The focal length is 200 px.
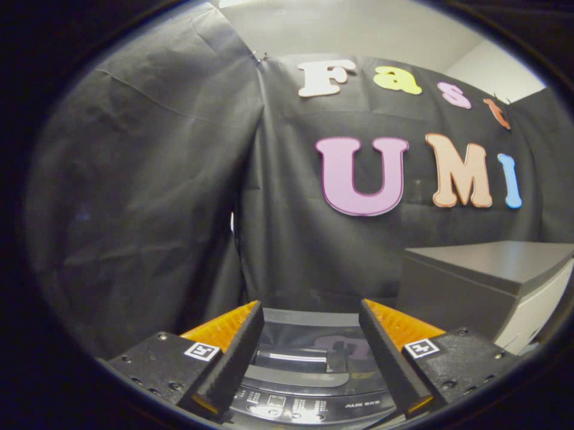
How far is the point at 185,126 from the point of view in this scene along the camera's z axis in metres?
0.389

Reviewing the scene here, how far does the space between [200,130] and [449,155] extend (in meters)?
0.664

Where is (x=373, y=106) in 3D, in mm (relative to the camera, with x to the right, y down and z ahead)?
(222, -349, 422)

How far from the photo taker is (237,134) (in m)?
0.490

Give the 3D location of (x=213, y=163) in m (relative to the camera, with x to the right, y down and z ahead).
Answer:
(-0.194, -0.151, 0.468)

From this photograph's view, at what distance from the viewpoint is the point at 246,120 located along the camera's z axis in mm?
500

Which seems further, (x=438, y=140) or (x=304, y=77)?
(x=304, y=77)

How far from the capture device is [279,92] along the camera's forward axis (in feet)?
1.597

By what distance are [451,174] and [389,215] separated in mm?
230

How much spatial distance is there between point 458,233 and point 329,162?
388 mm

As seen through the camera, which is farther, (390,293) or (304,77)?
(304,77)

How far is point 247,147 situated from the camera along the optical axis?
49.6cm

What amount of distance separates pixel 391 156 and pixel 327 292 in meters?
0.394

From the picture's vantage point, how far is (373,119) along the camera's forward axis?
1.366 feet

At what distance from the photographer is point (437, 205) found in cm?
36.7

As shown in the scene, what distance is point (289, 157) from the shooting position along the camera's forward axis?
0.459m
